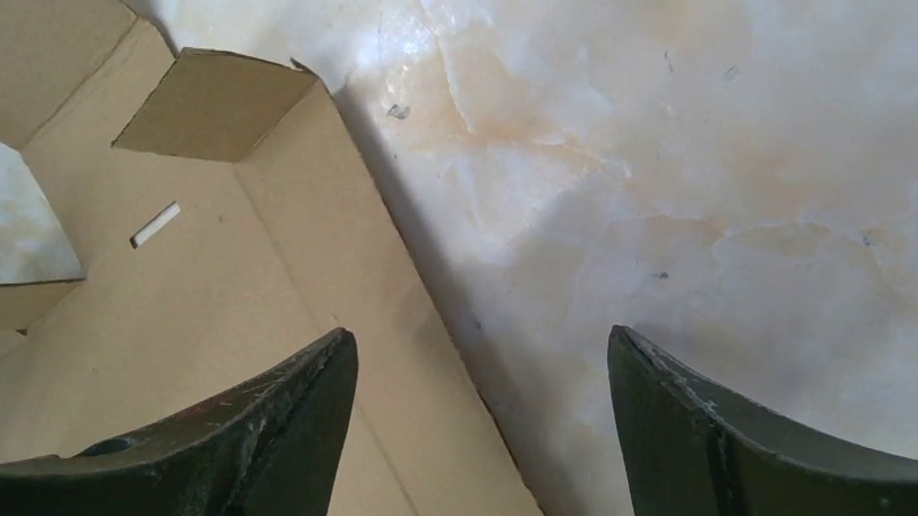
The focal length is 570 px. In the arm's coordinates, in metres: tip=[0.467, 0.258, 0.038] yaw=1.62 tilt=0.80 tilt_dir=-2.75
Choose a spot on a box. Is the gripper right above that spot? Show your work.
Box: pixel (225, 218)
Where the gripper would land: (500, 326)
Offset right in the picture ≈ -0.100 m
Offset up in the picture ≈ 0.030 m
Picture right, in the arm's axes = (cos(yaw), sin(yaw)) = (cos(1.62), sin(1.62)) = (-0.049, 0.999)
Picture up, in the arm's axes = (-sin(yaw), cos(yaw)) = (-0.999, -0.049)
Move = offset right × picture right + offset up × picture up = -0.100 × (-0.049, 0.999) + 0.030 × (-0.999, -0.049) = (-0.025, -0.101) m
Goal = tip + move = (0.467, 0.258) + (-0.025, -0.101) = (0.442, 0.157) m
Length of the move = √((-0.025)² + (-0.101)²) = 0.104 m
Lined up (within 0.02 m)? 0.104 ≥ 0.02, so no
